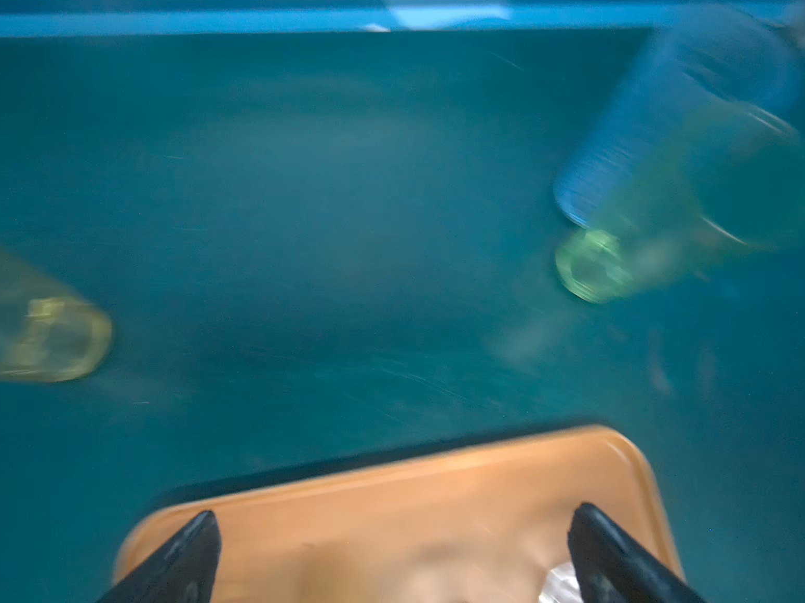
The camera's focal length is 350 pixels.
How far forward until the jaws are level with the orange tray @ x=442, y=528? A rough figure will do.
Roughly 10 centimetres
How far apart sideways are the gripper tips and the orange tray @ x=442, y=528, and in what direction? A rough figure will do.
4 centimetres to the right
